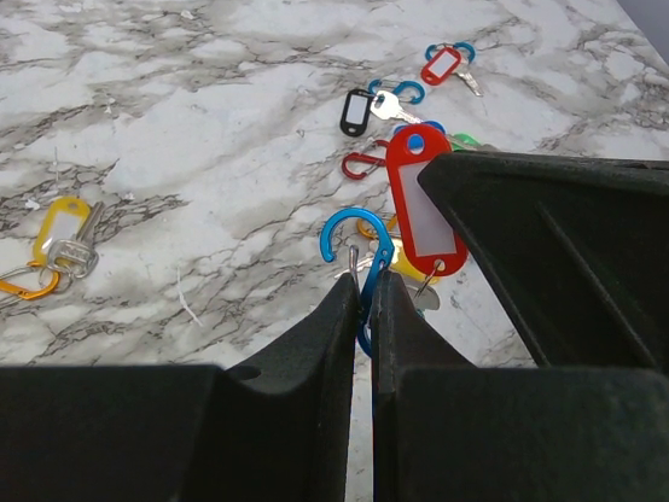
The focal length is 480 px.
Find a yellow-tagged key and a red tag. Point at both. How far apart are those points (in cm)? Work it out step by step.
Yellow-tagged key: at (68, 212), depth ~ 29.5 cm
Red tag: at (430, 241), depth ~ 15.3 cm
Offset in the image plane ~ 21.6 cm
Depth offset = 29.5 - 15.3 = 14.2 cm
Total distance = sqrt(offset in the image plane**2 + depth offset**2) = sqrt(21.6**2 + 14.2**2) = 25.8 cm
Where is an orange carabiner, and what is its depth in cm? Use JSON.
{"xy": [22, 293], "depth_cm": 27.2}
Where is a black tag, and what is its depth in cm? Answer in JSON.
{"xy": [355, 116], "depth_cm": 39.5}
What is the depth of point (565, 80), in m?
0.496
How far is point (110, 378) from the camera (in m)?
0.033
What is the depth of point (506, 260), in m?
0.132
